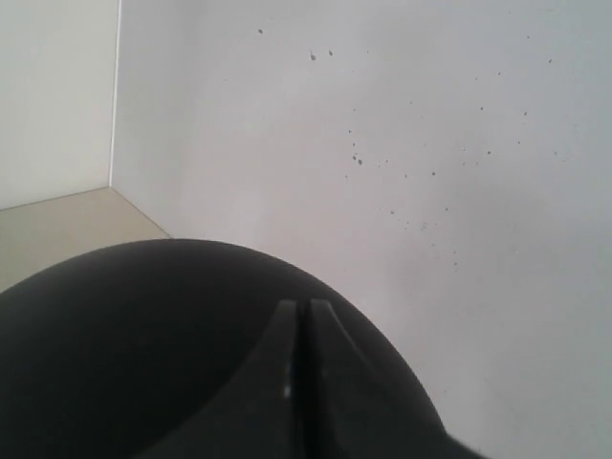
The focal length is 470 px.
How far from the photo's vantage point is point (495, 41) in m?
0.421

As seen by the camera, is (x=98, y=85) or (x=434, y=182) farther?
(x=98, y=85)

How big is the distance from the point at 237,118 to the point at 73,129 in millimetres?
394

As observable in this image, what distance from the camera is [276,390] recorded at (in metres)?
0.077

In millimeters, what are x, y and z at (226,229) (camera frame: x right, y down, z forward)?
(-127, 32, 760)

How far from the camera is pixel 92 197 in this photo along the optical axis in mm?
944

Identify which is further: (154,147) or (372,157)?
(154,147)

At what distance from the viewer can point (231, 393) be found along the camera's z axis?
0.249 feet

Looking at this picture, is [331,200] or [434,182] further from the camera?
[331,200]

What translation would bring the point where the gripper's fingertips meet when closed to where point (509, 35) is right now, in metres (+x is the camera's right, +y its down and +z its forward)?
(0.178, -0.182, 0.292)

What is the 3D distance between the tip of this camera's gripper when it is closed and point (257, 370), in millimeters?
38

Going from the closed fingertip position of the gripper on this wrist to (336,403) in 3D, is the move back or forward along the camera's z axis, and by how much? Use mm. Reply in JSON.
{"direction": "back", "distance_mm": 47}

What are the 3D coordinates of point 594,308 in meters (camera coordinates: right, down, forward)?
(0.264, 0.090, 0.434)

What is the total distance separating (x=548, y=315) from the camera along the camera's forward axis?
0.463m

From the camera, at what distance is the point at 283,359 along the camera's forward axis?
87 millimetres

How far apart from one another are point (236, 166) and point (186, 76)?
0.158m

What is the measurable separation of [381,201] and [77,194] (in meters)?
0.666

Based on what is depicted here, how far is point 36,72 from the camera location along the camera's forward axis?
2.548 ft

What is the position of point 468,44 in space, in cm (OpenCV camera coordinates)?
(15.0, -15.2, 43.7)

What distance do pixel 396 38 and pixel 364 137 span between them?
111 mm

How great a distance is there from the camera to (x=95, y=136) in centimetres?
91.8

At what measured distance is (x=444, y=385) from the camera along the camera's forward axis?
1.882ft

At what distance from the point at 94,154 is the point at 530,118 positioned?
80.4 centimetres

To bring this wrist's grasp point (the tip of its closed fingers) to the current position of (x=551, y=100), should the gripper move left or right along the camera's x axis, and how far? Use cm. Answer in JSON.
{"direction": "right", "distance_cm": 21.1}

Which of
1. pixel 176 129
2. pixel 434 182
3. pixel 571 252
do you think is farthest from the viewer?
pixel 176 129

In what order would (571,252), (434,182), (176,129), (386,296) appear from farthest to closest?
1. (176,129)
2. (386,296)
3. (434,182)
4. (571,252)

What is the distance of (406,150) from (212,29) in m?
0.334
